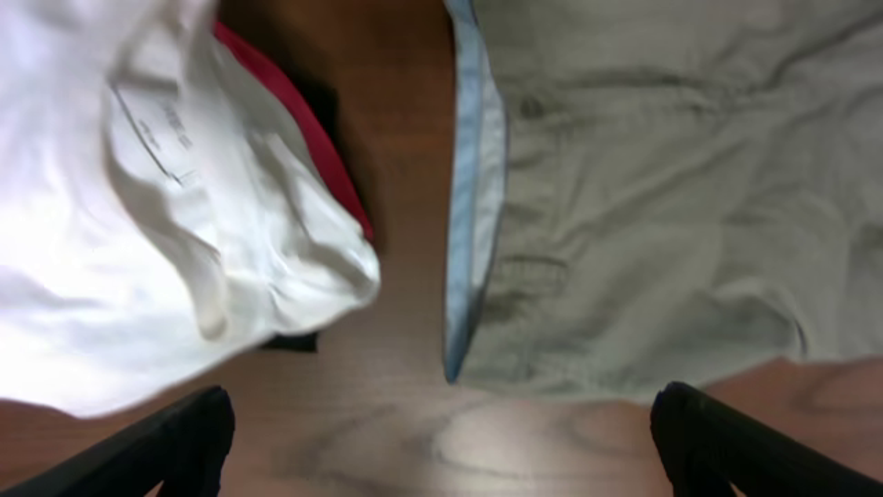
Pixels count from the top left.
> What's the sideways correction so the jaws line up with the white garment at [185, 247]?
11.7 cm left
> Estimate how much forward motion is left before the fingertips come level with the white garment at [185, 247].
11.2 cm
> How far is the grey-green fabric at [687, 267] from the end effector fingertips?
31.5 cm
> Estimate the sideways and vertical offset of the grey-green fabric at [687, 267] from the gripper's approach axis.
18.9 cm right, 9.3 cm down
